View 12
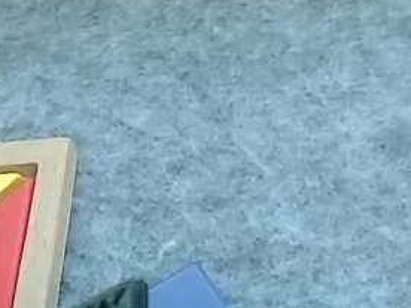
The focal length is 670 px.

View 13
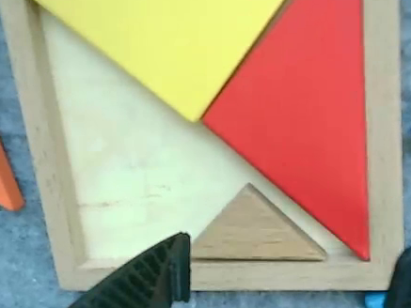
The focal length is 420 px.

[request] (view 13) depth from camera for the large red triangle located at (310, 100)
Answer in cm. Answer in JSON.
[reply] {"answer_cm": 12.3}
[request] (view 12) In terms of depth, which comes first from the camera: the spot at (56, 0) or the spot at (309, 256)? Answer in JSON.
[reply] {"answer": "spot at (309, 256)"}
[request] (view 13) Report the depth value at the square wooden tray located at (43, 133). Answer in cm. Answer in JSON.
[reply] {"answer_cm": 14.7}
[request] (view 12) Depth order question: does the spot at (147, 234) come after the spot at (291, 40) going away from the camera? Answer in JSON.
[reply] {"answer": false}
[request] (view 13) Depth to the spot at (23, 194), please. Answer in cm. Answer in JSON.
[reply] {"answer_cm": 16.5}
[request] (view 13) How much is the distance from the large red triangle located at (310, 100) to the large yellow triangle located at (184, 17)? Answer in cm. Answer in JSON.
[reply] {"answer_cm": 4.4}
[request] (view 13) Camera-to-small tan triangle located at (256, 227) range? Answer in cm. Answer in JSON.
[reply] {"answer_cm": 13.5}
